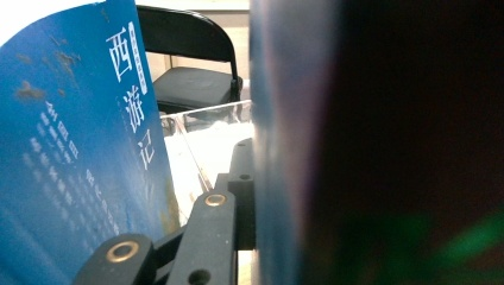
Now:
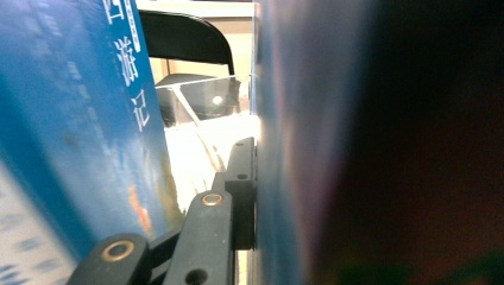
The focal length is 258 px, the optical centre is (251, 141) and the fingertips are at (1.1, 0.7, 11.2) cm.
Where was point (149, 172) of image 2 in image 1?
[152, 204]
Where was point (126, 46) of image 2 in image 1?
[134, 94]
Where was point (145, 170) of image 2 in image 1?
[149, 203]
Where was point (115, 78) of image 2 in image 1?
[124, 132]
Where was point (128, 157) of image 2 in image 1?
[135, 198]
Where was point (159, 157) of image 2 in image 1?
[163, 185]
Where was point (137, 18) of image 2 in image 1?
[144, 60]
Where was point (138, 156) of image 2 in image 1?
[143, 193]
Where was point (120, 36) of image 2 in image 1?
[128, 87]
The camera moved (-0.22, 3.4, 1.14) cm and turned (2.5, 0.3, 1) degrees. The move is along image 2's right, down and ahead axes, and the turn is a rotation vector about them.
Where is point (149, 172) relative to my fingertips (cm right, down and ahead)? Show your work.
In image 1: (152, 204)
Lens distortion: small
With the camera's turn undone = (152, 204) rotated by (-2.5, -0.3, -1) degrees = (150, 218)
Shift in y = 218 - 172 = 46 px
Pixels from centre = 218 - 141 = 77 px
Depth = (focal length * move down - pixels from centre * move ahead) / shift = (258 * 3.4 - 77 * 1.14) / 46 = (877.2 - 87.78) / 46 = 789.42 / 46 = 17.2 cm
Right of the camera = (x - centre x) * depth / focal length = (149 - 251) * 17.2 / 258 = -6.8 cm
Down from the camera = (y - centre y) * depth / focal length = (172 - 141) * 17.2 / 258 = 2.1 cm
Offset = (right, down, depth) - fingertips = (-6.8, 2.1, 17.2) - (1.1, 0.7, 11.2) = (-7.9, 1.4, 6.0) cm
Between the fingers? no
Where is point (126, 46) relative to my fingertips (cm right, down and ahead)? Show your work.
In image 1: (134, 94)
Lens distortion: small
With the camera's turn undone = (134, 94) rotated by (-2.5, -0.3, -1) degrees = (132, 107)
Shift in y = 107 - 46 = 61 px
Pixels from centre = 107 - 141 = -34 px
Depth = (focal length * move down - pixels from centre * move ahead) / shift = (258 * 3.4 - (-34) * 1.14) / 61 = (877.2 - (-38.76)) / 61 = 915.96 / 61 = 15.0 cm
Right of the camera = (x - centre x) * depth / focal length = (126 - 251) * 15.0 / 258 = -7.3 cm
Down from the camera = (y - centre y) * depth / focal length = (46 - 141) * 15.0 / 258 = -5.5 cm
Offset = (right, down, depth) - fingertips = (-7.3, -5.5, 15.0) - (1.1, 0.7, 11.2) = (-8.4, -6.2, 3.8) cm
Between the fingers? no
